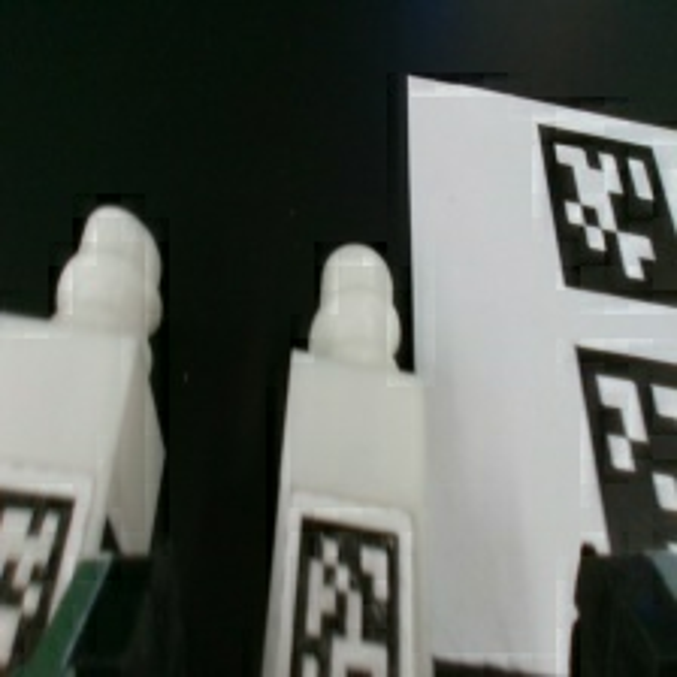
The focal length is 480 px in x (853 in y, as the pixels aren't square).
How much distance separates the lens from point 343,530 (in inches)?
3.70

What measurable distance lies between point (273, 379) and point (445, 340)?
0.06 m

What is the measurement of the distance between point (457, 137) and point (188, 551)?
13.0 cm

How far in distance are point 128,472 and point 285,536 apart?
1.49 inches

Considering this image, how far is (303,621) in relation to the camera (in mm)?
87

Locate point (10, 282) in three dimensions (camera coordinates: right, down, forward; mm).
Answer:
(-101, -9, 145)

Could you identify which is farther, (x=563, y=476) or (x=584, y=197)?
(x=584, y=197)

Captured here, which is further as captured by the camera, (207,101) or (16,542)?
(207,101)

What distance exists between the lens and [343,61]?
198 millimetres

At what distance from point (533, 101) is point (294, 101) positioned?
0.325 feet

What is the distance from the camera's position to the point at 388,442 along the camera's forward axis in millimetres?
102

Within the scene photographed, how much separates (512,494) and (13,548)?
0.12 meters

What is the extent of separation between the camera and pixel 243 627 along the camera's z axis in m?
0.12

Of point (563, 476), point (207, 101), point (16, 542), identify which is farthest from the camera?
point (207, 101)

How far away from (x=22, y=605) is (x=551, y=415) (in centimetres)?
13.5

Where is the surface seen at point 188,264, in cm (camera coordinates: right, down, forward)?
(-5.0, -1.2, 15.3)

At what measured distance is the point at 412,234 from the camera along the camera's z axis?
166 millimetres

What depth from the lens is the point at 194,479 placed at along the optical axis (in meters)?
0.13

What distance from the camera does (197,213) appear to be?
16.1 centimetres

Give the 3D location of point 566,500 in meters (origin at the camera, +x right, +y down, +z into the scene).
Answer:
(0.063, 0.027, 0.135)

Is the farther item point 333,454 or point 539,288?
point 539,288

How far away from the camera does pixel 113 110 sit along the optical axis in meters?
0.17

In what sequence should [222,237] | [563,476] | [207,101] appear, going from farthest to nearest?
1. [207,101]
2. [222,237]
3. [563,476]
